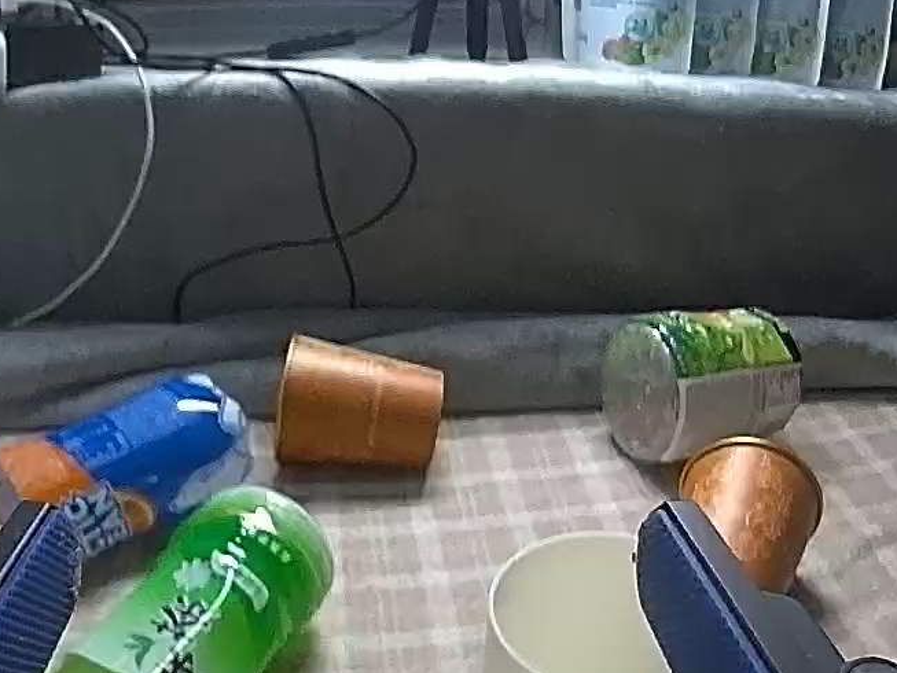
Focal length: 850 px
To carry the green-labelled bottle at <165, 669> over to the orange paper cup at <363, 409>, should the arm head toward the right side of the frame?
yes
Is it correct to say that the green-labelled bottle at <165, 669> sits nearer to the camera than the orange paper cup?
yes
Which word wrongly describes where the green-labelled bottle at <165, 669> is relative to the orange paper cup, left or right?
right
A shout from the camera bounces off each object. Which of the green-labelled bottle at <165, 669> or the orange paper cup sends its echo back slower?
the orange paper cup
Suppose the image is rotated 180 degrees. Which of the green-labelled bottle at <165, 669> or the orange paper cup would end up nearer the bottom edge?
the orange paper cup
